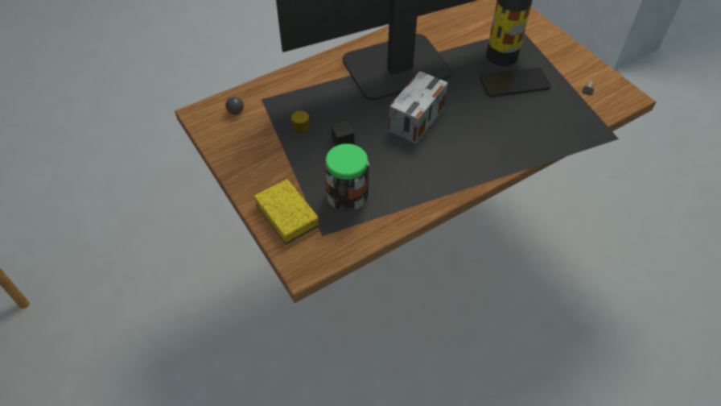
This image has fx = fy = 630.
The jar at column 347, row 177 is how far from the camera?
Around 3.8 feet.

From the camera, how far is the sponge at column 286, row 211?
Around 3.9 feet.

In this image, is the spot at column 707, row 69 over 6 feet away from the camera? Answer yes or no.
Yes.

Say which is more distant from the camera: the spot at column 702, row 173 or the ball at column 234, row 105.
The spot at column 702, row 173.

